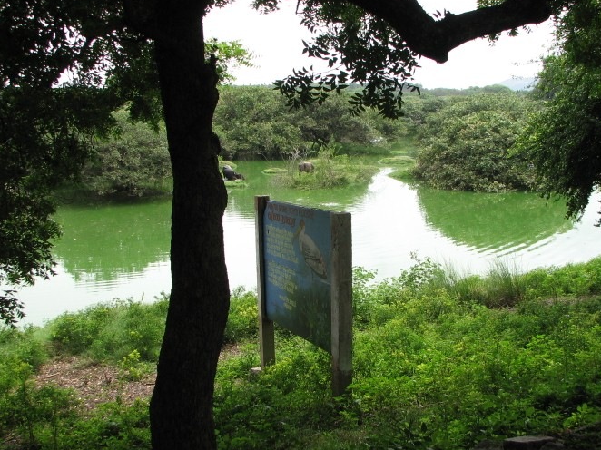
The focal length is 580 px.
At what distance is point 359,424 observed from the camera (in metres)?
4.12

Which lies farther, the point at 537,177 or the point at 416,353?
the point at 537,177

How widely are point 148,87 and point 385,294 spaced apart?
5.83m

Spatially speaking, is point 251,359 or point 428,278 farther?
point 428,278

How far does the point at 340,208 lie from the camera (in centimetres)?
2226

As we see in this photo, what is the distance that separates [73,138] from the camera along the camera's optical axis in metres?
4.57

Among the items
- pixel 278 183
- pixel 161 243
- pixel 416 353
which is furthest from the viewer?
pixel 278 183

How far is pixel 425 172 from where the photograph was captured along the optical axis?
29.5 meters

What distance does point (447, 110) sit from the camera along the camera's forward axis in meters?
30.5

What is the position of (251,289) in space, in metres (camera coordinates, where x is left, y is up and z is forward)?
(0.96, -1.27, 11.39)

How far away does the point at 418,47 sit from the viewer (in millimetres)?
3226

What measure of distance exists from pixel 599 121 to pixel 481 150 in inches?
760

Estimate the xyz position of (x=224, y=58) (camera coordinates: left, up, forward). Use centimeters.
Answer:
(135, 298, 1047)

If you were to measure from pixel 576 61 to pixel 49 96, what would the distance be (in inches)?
170

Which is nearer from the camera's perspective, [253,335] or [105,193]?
[253,335]

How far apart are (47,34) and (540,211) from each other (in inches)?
781

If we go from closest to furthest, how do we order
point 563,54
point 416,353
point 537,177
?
point 416,353, point 563,54, point 537,177

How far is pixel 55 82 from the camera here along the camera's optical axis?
13.8 ft

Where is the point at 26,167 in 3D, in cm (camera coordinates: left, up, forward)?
(202, 43, 436)

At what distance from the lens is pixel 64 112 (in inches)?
169

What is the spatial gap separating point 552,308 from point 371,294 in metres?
3.11

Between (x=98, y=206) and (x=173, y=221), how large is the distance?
22115mm

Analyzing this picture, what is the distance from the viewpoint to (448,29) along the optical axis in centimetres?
323
